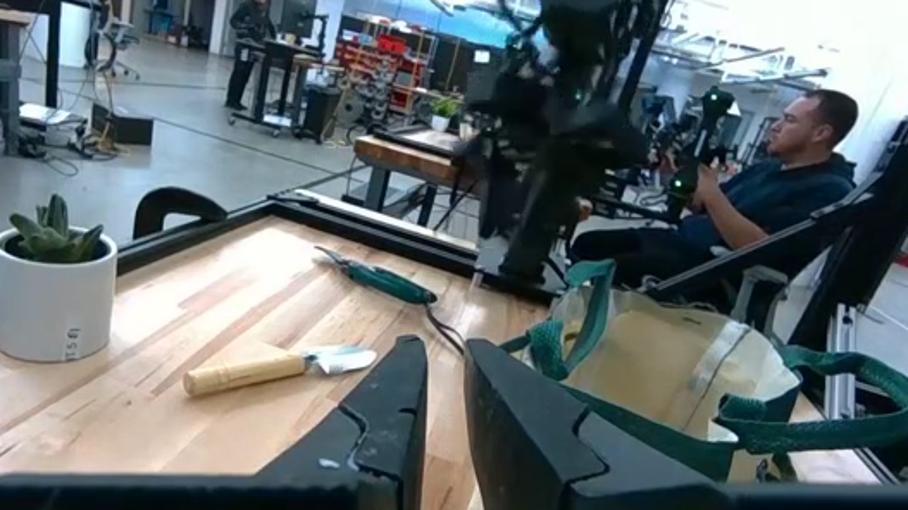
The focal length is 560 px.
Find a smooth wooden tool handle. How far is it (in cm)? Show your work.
Position in the image: (228, 376)
Edges: (183, 385), (303, 361)
Size in the image = √((303 − 183)² + (385 − 361)²) = 122 px
True size ≈ 9.2 cm
Distance from the camera = focal length × true size ÷ size in the image = 560 × 9.2 ÷ 122 = 42.2 cm
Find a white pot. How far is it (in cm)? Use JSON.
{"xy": [50, 297], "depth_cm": 37.7}
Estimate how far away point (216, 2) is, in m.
5.14
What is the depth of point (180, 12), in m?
5.17
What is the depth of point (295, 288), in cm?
60.3
